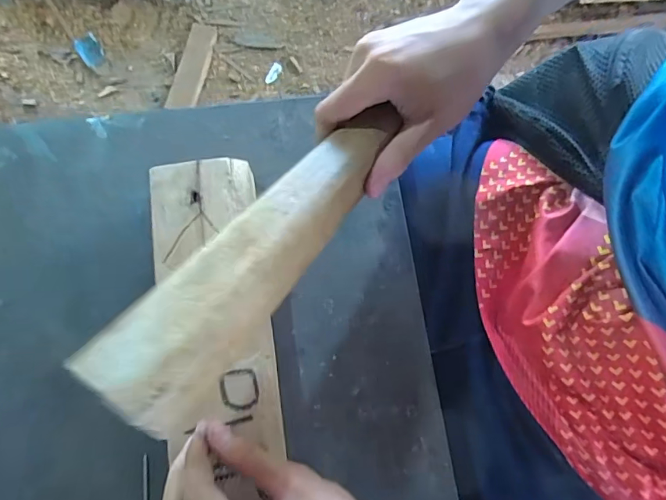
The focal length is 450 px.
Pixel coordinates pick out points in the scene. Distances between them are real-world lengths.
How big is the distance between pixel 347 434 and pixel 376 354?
6.1cm

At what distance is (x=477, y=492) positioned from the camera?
336 millimetres

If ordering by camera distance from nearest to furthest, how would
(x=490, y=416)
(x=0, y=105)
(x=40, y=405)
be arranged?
1. (x=40, y=405)
2. (x=490, y=416)
3. (x=0, y=105)

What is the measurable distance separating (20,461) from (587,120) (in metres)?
0.508

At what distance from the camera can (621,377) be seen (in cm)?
31.4

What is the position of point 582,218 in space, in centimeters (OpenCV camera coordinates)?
(18.9, -2.4, 33.9)

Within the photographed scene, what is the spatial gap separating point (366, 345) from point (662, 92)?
0.277 metres

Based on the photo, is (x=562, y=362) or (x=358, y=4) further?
(x=358, y=4)

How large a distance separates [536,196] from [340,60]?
1.102 m

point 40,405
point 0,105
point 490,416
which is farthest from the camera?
point 0,105

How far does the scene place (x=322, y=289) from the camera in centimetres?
34.9

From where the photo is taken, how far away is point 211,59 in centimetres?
132.1

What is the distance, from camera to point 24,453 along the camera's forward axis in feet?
1.013

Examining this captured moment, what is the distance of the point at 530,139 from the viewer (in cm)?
42.1

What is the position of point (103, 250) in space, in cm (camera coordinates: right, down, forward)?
(-18.0, 0.1, 35.1)

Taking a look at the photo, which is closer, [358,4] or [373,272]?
[373,272]

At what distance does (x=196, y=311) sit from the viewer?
0.709ft

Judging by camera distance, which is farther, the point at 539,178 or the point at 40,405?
the point at 539,178

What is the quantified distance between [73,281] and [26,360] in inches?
2.52

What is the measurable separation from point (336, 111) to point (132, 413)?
204 millimetres

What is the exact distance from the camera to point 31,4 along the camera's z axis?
1.374m

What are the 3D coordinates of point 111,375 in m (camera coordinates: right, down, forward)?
(-0.098, 0.056, 0.198)

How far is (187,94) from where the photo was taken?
4.226 feet
